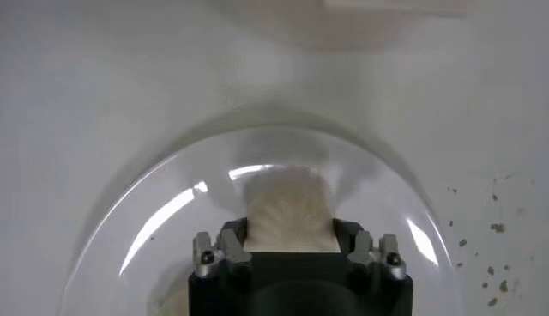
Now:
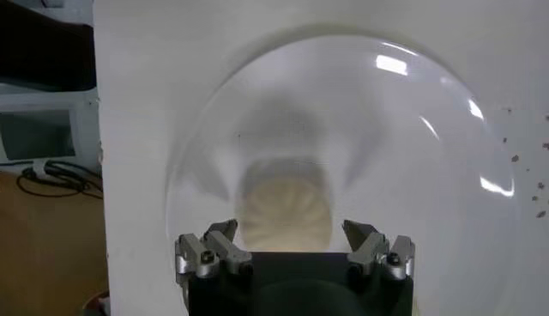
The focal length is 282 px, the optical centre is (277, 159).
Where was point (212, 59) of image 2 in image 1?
[126, 144]
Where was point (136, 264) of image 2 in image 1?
out of view
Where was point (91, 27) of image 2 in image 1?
hidden
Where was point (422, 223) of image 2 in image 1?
out of view
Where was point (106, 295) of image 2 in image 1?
out of view
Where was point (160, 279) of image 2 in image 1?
out of view
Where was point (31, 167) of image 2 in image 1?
out of view
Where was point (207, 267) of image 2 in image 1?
on the gripper
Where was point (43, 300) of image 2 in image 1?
out of view
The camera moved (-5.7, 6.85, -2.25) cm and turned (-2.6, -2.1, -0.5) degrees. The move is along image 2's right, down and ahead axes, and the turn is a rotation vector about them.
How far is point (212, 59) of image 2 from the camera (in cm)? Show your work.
Same point in image 1: (126, 144)
Lens distortion: small
Corrected for the turn = (126, 144) rotated by (2.6, 2.1, 0.5) degrees = (139, 130)
Parallax in x = 139 − 212 = -73 px
Pixels from centre = 139 − 277 = -138 px
Depth = (focal length × move right − pixels from centre × move ahead) / parallax = (282 × (-5.7) − (-138) × (-2.25)) / (-73) = (-1607.4 − 310.5) / (-73) = -1917.9 / (-73) = 26.3 cm
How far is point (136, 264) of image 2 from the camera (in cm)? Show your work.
Same point in image 1: out of view, so can't triangulate
Estimated depth ≈ 25.3 cm
